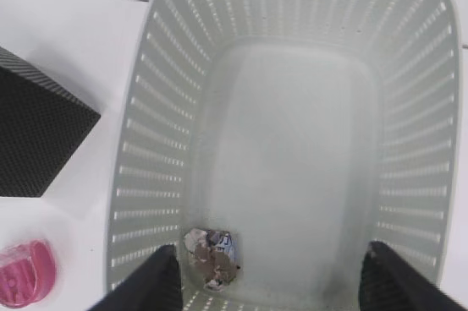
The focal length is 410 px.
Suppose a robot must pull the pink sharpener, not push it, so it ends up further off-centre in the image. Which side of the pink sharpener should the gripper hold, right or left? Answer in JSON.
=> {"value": "left"}
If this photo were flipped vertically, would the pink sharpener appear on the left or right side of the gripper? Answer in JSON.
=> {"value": "left"}
